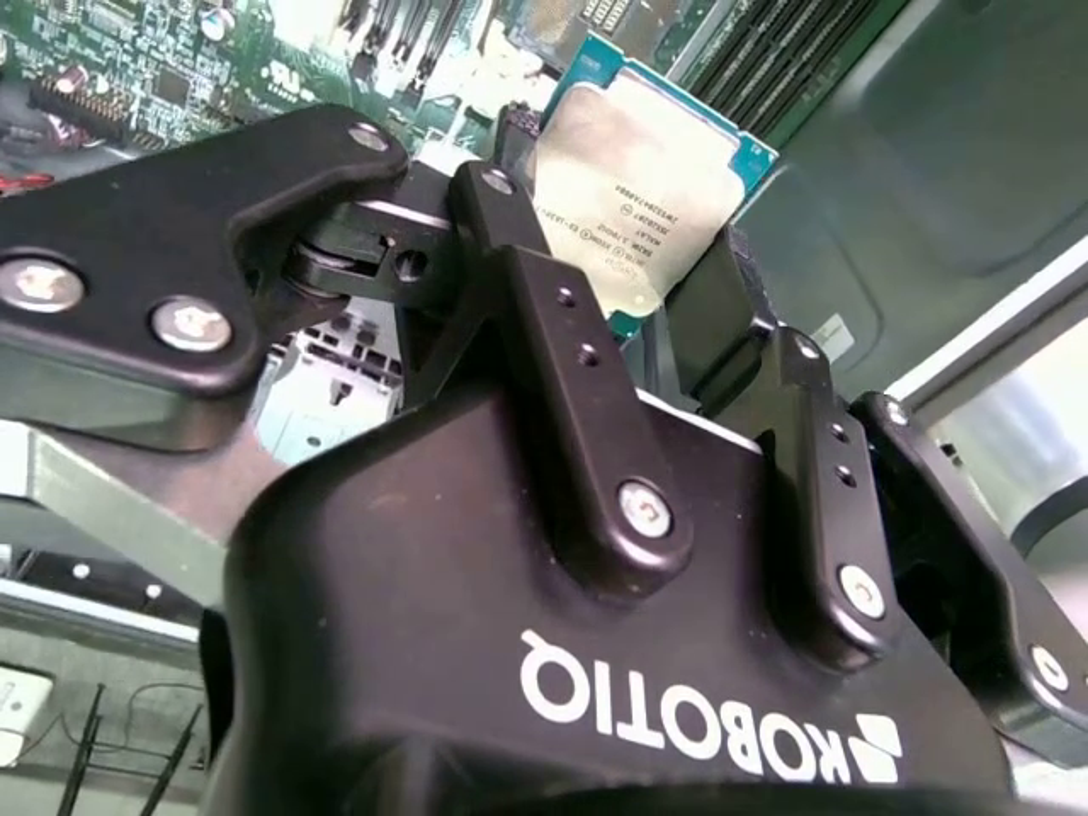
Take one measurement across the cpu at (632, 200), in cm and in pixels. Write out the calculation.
Real size ≈ 4.0 cm
Edge pixels: (539, 139), (705, 249)
Apparent size = √((705 − 539)² + (249 − 139)²) = 199 px
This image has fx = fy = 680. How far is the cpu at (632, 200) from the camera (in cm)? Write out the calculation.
Distance = focal length × real size / apparent size = 680 × 4.0 / 199 = 13.7 cm
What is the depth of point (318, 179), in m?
0.083
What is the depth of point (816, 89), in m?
0.257
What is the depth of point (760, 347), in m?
0.115
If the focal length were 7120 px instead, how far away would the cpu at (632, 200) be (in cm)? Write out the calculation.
Distance = focal length × real size / apparent size = 7120 × 4.0 / 199 = 143.1 cm
